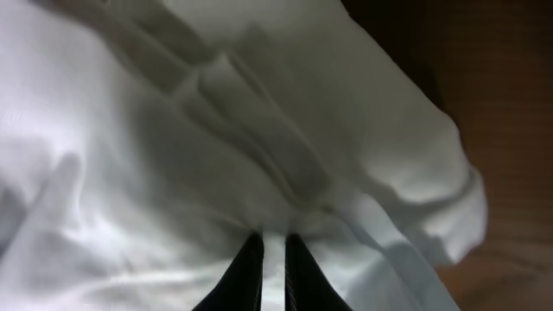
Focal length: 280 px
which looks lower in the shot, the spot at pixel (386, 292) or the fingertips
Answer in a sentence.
In the shot, the spot at pixel (386, 292) appears lower than the fingertips.
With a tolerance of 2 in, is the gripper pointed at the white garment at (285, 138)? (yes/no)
Yes
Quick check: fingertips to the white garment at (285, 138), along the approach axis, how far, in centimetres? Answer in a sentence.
Counting only the direction the gripper points, the white garment at (285, 138) is ahead of the jaw tips by 4 cm.
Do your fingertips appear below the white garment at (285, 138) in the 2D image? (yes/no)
Yes.
